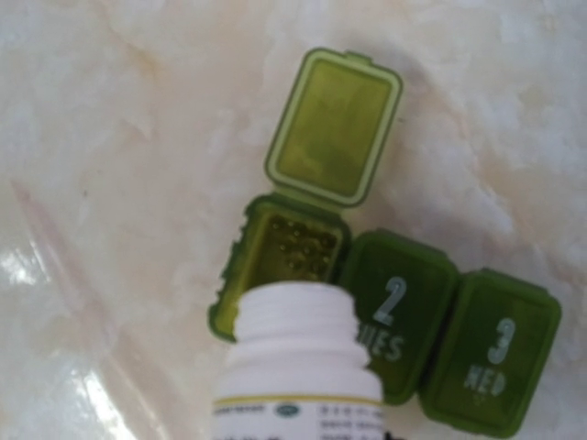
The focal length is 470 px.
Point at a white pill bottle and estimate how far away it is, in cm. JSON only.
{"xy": [293, 358], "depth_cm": 7.9}
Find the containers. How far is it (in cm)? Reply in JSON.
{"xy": [404, 321], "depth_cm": 11.3}
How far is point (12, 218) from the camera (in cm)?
15.1
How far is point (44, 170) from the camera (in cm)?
15.1
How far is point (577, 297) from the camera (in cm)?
13.3
